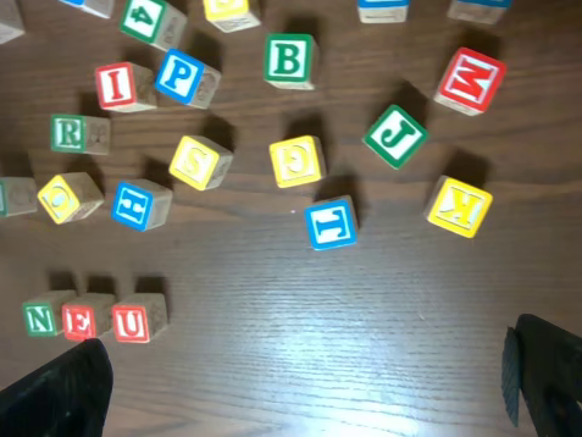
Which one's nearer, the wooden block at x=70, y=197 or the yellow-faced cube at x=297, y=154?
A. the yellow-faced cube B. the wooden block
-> A. the yellow-faced cube
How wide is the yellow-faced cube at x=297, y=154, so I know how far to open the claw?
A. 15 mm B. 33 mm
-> B. 33 mm
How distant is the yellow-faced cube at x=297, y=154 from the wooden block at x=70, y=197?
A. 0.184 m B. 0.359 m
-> A. 0.184 m
